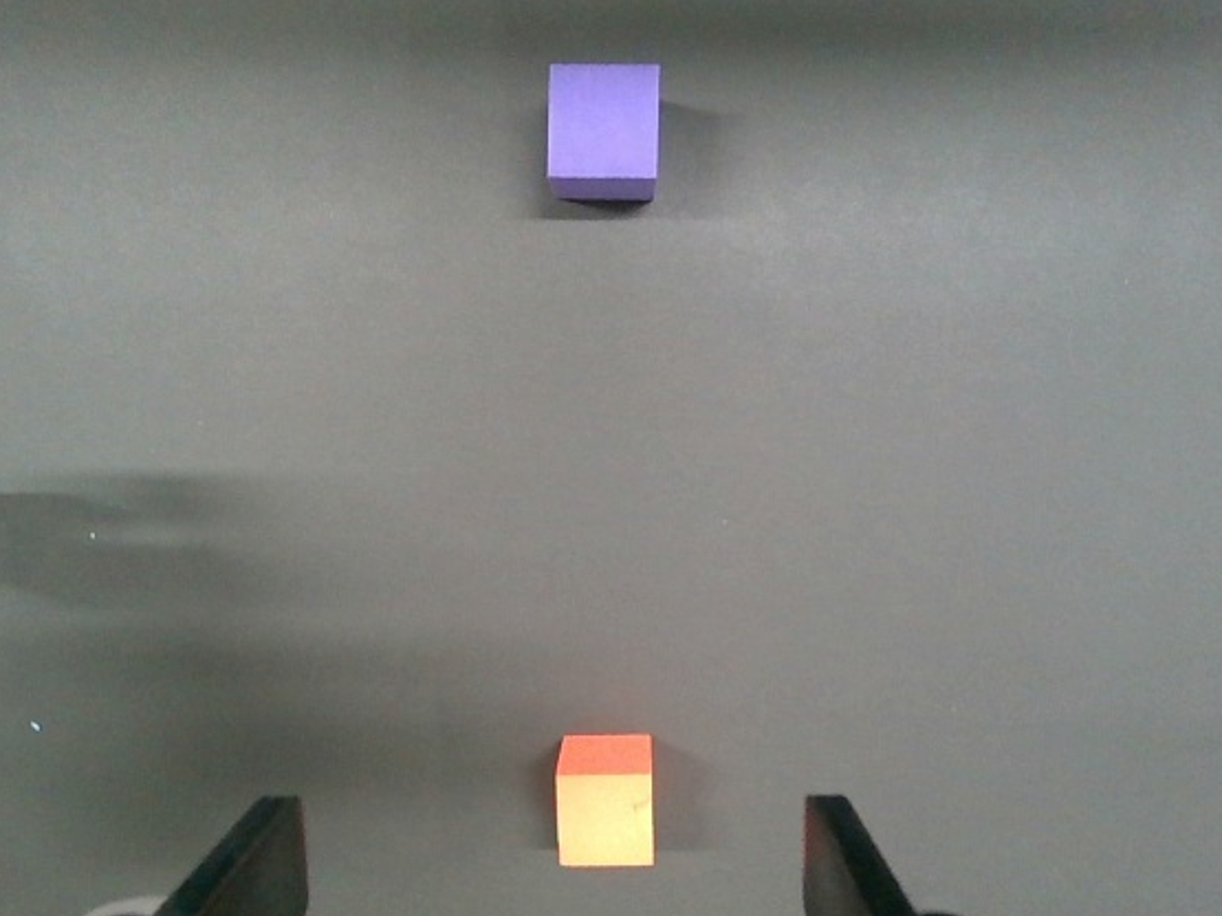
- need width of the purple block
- Approx. 6.0 cm.
